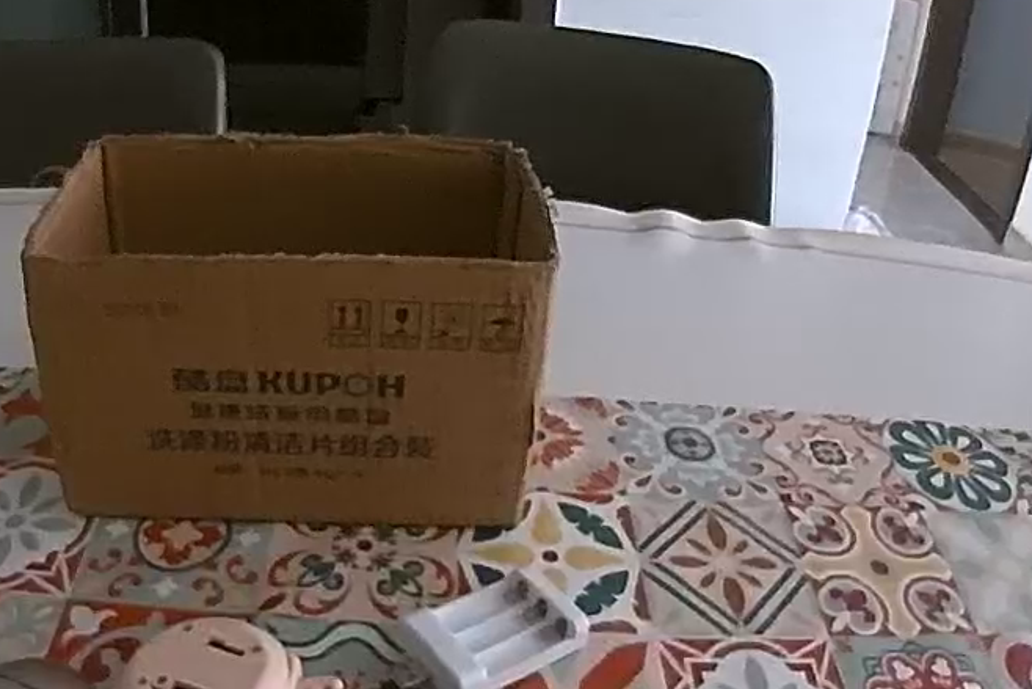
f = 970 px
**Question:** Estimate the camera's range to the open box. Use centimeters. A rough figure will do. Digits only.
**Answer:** 40

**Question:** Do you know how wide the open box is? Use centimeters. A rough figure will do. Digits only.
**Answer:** 23

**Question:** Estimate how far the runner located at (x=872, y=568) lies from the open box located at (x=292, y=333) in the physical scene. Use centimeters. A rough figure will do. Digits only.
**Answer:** 32

